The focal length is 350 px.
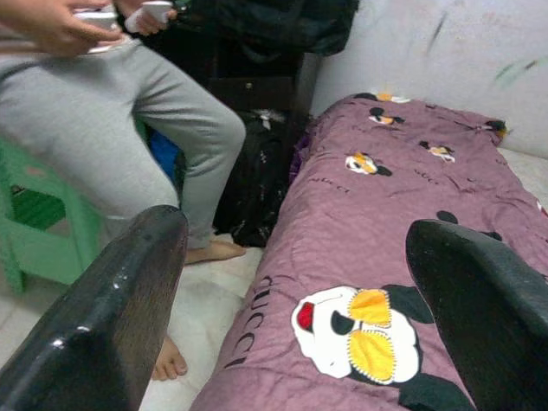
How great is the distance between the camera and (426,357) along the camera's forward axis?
1.474 ft

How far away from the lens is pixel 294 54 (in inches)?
41.45

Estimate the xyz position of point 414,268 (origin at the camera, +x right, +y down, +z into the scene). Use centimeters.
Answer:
(4.0, 1.8, 10.0)

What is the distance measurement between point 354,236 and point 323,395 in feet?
1.080

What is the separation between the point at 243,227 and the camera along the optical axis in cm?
118.5

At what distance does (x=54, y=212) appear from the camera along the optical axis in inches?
36.69

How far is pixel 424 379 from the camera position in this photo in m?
0.421

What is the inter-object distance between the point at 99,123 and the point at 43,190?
1.037 feet

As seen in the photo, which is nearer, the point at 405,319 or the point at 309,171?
the point at 405,319

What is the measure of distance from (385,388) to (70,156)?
0.586 m

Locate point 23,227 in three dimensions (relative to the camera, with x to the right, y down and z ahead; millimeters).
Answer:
(-600, 52, 846)

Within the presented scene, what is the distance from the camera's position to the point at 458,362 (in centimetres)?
7.9

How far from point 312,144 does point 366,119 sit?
20.6 centimetres

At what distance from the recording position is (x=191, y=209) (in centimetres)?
97.5

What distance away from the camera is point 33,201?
0.884 meters

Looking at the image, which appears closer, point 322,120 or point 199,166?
point 199,166

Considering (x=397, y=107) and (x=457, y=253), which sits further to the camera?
(x=397, y=107)

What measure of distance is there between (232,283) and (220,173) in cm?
34.9

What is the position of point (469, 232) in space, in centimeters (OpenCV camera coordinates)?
(4.7, 0.7, 8.5)

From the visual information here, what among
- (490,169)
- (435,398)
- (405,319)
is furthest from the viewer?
(490,169)

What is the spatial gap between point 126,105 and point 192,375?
2.048 ft

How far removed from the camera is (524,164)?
48.27 inches

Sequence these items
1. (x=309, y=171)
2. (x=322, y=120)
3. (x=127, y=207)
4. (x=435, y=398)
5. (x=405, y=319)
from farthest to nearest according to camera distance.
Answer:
(x=322, y=120)
(x=309, y=171)
(x=127, y=207)
(x=405, y=319)
(x=435, y=398)
